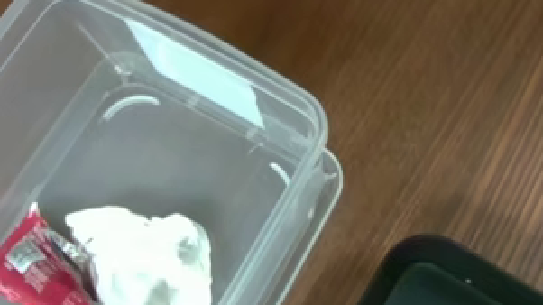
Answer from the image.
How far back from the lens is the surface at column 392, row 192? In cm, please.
roughly 34.5 cm
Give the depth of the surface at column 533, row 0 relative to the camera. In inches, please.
roughly 14.3 in
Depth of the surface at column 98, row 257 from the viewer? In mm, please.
roughly 336 mm
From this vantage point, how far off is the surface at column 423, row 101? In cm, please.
roughly 35.8 cm
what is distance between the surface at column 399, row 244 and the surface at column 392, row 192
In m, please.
roughly 0.031 m
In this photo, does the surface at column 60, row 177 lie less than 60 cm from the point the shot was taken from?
yes
